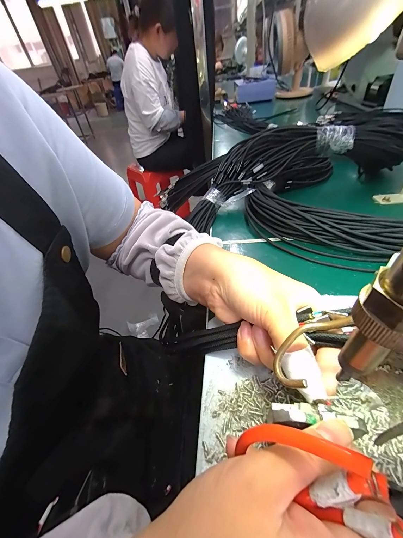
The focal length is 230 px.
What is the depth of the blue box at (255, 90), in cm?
119.6
